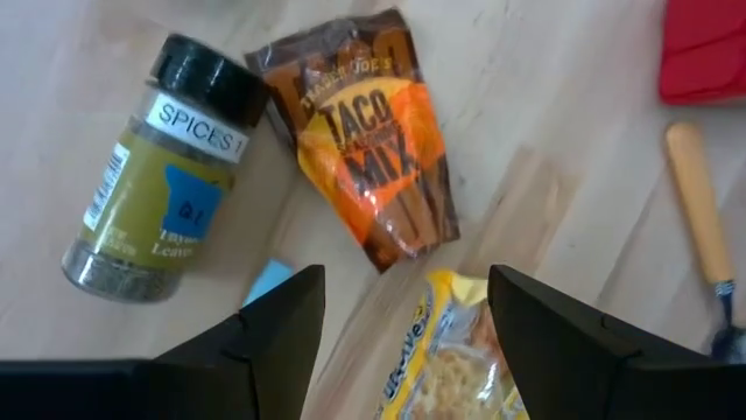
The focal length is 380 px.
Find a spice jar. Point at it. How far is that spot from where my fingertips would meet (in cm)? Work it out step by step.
Where the fingertips would meet: pixel (411, 279), depth ≈ 11.0 cm
Spice jar: pixel (156, 166), depth ≈ 13.8 cm
Ahead = object depth - fingertip depth = 13.8 - 11.0 = 2.8 cm
Right of the fingertips ≈ -9.1 cm
Down from the fingertips ≈ -3.6 cm
Total distance = √(ahead² + right² + down²) = √(2.8² + (-9.1)² + (-3.6)²) = 10.2 cm
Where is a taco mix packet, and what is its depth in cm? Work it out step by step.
Pixel: (372, 138)
Edge pixels: (318, 25), (425, 252)
Size in the image = √((425 - 318)² + (252 - 25)²) = 251 px
Physical size ≈ 12.0 cm
Depth = focal length × physical size / size in the image = 380 × 12.0 / 251 = 18.2 cm
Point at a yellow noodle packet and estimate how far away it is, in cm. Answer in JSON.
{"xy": [449, 357], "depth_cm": 17.6}
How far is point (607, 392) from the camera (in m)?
0.061
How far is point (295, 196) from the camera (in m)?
0.190
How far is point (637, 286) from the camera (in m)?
0.222
